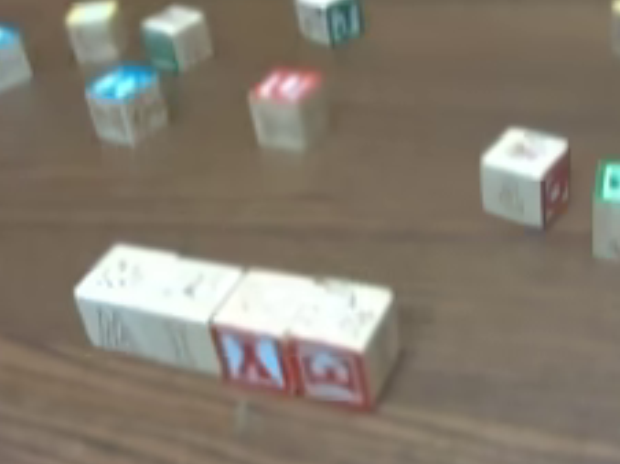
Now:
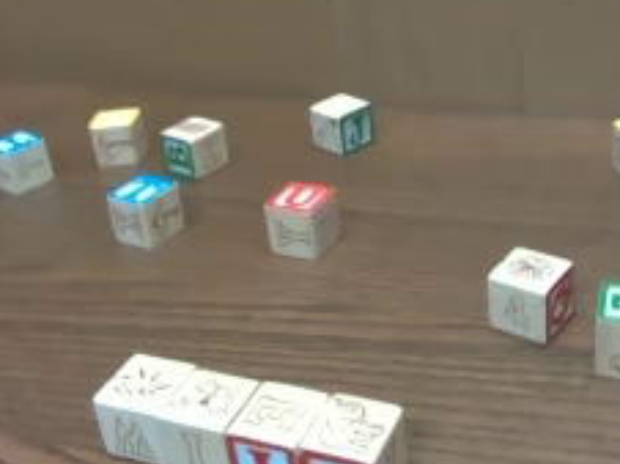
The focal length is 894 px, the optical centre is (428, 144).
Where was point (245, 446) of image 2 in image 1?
[231, 336]
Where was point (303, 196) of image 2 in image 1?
[288, 84]
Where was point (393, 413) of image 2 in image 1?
[383, 300]
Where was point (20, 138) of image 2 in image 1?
out of view
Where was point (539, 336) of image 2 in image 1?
[534, 220]
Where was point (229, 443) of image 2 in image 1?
[214, 333]
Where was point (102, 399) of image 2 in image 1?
[84, 292]
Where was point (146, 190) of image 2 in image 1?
[126, 84]
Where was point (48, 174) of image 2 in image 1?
[25, 71]
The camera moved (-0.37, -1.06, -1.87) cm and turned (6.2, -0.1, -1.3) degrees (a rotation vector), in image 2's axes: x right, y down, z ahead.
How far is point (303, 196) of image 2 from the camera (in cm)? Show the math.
Same point in image 1: (288, 84)
Lens distortion: small
Corrected for the turn = (288, 84) rotated by (-6.2, 0.1, 1.3) degrees = (290, 178)
Disparity in y = 178 - 196 = -18 px
Pixels from centre = 178 - 144 = 34 px
Depth = (focal length * move down - pixels from centre * move ahead) / disparity = (894 * (-1.06) - 34 * (-1.87)) / (-18) = (-947.64 - (-63.58)) / (-18) = -884.06 / (-18) = 49.1 cm
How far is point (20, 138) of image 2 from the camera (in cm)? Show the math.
Same point in image 1: out of view, so can't triangulate
Depth by eye: about 58.8 cm
